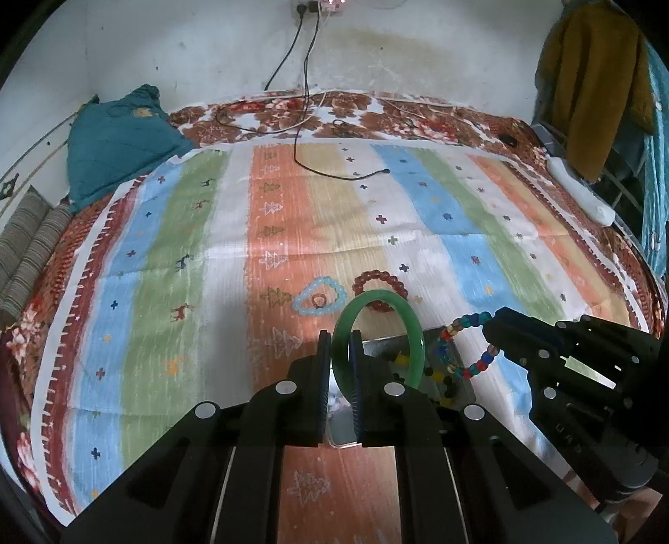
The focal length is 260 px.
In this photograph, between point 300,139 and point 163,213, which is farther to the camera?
point 300,139

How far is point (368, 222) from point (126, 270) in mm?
432

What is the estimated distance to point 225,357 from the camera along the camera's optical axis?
0.269 metres

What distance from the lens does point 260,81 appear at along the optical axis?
2.481ft

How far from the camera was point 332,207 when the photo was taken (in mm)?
463

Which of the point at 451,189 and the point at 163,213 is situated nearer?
the point at 163,213

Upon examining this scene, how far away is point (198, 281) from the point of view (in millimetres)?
334

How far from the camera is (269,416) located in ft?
0.205

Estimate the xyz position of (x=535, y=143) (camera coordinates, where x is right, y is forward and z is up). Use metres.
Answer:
(0.922, 0.820, 0.599)

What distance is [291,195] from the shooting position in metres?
0.478

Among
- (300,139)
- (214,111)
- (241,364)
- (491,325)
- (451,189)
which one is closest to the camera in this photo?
(491,325)

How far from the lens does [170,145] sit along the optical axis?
1.857 ft

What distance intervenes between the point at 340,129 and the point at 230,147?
0.335m

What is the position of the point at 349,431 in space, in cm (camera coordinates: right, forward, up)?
(1.2, 17.9, -12.7)

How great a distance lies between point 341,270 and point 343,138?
1.591ft

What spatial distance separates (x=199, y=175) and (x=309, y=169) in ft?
0.844

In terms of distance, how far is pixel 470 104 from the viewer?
89.3 centimetres

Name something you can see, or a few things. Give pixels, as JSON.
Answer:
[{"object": "teal pillow", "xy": [120, 141]}, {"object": "shiny metal box", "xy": [459, 377]}, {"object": "green bangle", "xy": [419, 348]}, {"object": "light blue bead bracelet", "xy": [299, 302]}, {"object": "red bead bracelet", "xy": [377, 276]}, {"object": "striped cushion", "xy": [23, 244]}]
